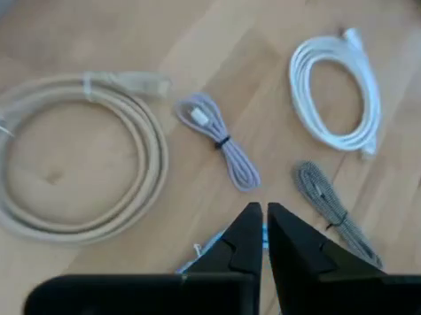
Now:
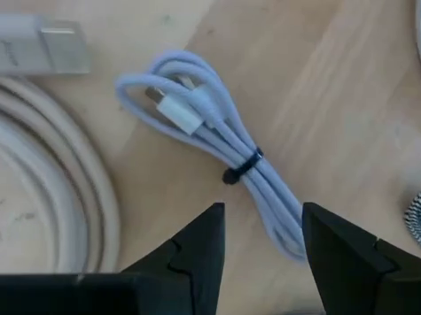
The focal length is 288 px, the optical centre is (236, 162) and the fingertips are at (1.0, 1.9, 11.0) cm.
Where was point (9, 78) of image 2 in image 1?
[135, 95]
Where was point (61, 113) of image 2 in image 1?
[151, 112]
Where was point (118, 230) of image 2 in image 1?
[168, 163]
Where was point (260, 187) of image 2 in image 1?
[230, 150]
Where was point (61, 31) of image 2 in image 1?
[165, 81]
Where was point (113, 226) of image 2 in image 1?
[168, 160]
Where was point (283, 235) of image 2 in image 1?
[239, 176]
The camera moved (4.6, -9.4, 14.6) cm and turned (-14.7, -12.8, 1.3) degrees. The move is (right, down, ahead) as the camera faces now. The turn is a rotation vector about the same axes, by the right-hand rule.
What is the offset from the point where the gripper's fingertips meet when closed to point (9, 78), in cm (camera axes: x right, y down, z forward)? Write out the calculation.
In image 1: (135, 95)
Lens distortion: small
With the camera's turn undone = (135, 95) rotated by (14.7, 12.8, -1.3) degrees = (195, 18)
Parallax in x = 195 - 9 = 186 px
Pixels from centre = 195 - 236 = -41 px
Depth = (focal length × move right - pixels from centre × move ahead) / parallax = (288 × 4.6 - (-41) × 14.6) / 186 = (1324.8 - (-598.6)) / 186 = 1923.4 / 186 = 10.3 cm
Right of the camera = (x - centre x) × depth / focal length = (9 - 236) × 10.3 / 288 = -8.1 cm
Down from the camera = (y - centre y) × depth / focal length = (78 - 162) × 10.3 / 288 = -3.0 cm
Offset = (right, down, depth) - fingertips = (-8.1, -3.0, 10.3) - (1.0, 1.9, 11.0) = (-9.1, -4.9, -0.7) cm
Between the fingers? no
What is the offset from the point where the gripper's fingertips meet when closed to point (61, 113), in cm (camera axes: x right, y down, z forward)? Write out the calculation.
In image 1: (151, 112)
Lens distortion: small
With the camera's turn undone = (151, 112) rotated by (14.7, 12.8, -1.3) degrees = (212, 35)
Parallax in x = 212 - 61 = 151 px
Pixels from centre = 212 - 236 = -24 px
Depth = (focal length × move right - pixels from centre × move ahead) / parallax = (288 × 4.6 - (-24) × 14.6) / 151 = (1324.8 - (-350.4)) / 151 = 1675.2 / 151 = 11.1 cm
Right of the camera = (x - centre x) × depth / focal length = (61 - 236) × 11.1 / 288 = -6.7 cm
Down from the camera = (y - centre y) × depth / focal length = (113 - 162) × 11.1 / 288 = -1.9 cm
Offset = (right, down, depth) - fingertips = (-6.7, -1.9, 11.1) - (1.0, 1.9, 11.0) = (-7.7, -3.8, 0.1) cm
Between the fingers? no
